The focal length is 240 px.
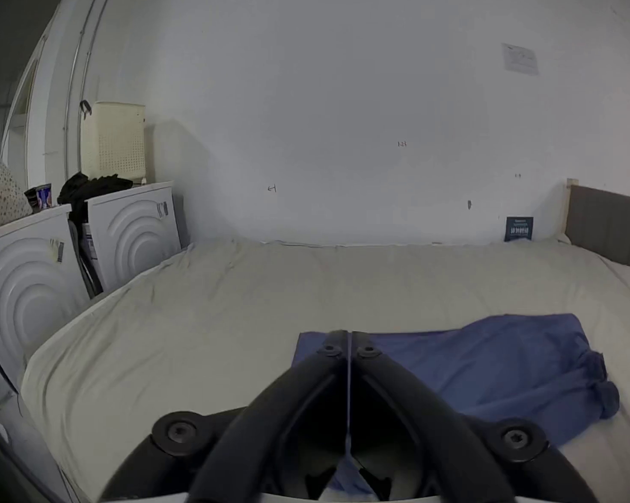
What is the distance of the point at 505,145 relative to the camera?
33.02 inches

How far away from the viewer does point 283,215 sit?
1.238m

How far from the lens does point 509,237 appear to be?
979mm

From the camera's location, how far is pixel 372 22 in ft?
2.574

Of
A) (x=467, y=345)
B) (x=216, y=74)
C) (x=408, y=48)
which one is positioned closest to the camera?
(x=467, y=345)

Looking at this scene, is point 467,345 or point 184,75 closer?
point 467,345

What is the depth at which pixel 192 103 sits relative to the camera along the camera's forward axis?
45.33 inches

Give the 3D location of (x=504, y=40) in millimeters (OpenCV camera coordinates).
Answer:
(910, -1050, 624)

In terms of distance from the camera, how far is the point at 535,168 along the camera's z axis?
2.704 feet

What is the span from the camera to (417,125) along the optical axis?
0.928 m

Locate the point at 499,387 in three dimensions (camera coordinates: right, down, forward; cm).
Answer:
(30.3, 25.1, 29.7)

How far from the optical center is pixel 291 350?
18.97 inches

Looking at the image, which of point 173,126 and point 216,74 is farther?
point 173,126

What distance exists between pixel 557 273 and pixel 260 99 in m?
1.500

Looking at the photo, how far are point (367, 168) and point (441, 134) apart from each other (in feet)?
1.261

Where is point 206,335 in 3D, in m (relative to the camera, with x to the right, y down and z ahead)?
(-0.258, 0.201, 0.529)

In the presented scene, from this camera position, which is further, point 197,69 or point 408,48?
point 197,69

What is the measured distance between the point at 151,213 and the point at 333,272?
989 millimetres

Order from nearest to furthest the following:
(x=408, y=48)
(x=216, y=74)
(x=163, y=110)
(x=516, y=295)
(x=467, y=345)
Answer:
(x=467, y=345)
(x=516, y=295)
(x=408, y=48)
(x=216, y=74)
(x=163, y=110)

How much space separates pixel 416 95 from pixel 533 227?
3.034 feet

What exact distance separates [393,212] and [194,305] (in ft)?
2.988

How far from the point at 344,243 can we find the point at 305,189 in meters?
0.329

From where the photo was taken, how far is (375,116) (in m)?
0.963
